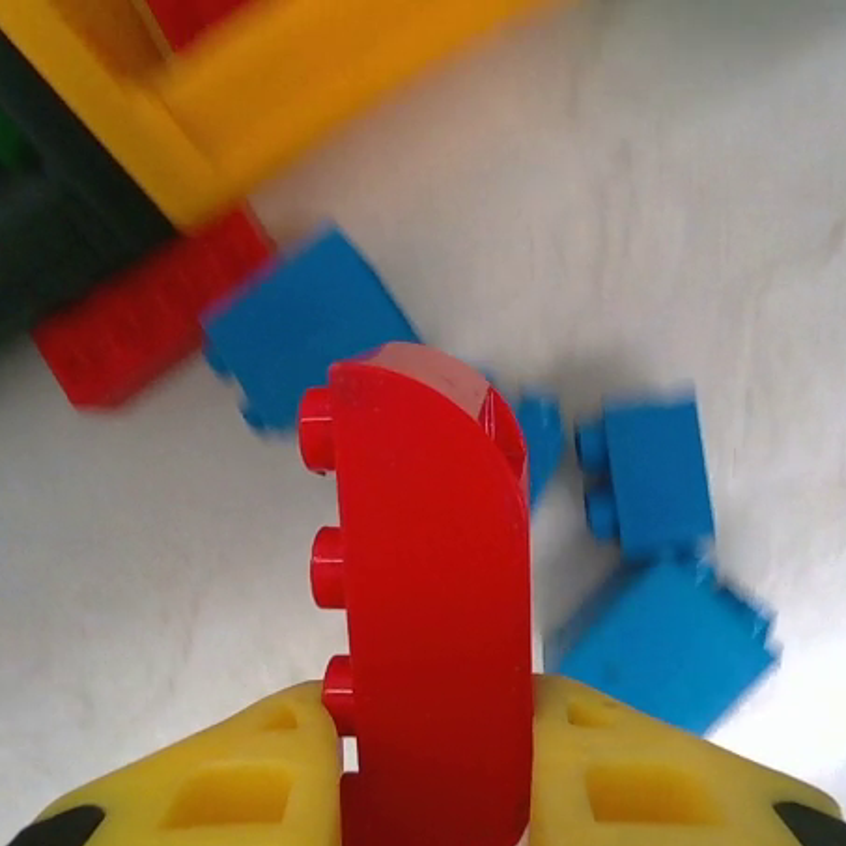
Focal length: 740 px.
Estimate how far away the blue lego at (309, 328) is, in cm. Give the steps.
Physical size ≈ 3.9 cm
Edges: (236, 379), (380, 279)
Size in pixels = √((380 - 236)² + (379 - 279)²) = 175 px
Distance from the camera = focal length · physical size / size in pixels = 740 · 3.9 / 175 = 16.5 cm
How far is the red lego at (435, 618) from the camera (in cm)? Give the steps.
Physical size ≈ 1.8 cm
Edges: (348, 626), (529, 611)
Size in pixels = √((529 - 348)² + (626 - 611)²) = 182 px
Distance from the camera = focal length · physical size / size in pixels = 740 · 1.8 / 182 = 7.3 cm
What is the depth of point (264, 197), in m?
0.197
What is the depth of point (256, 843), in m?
0.058
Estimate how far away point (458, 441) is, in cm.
6.7
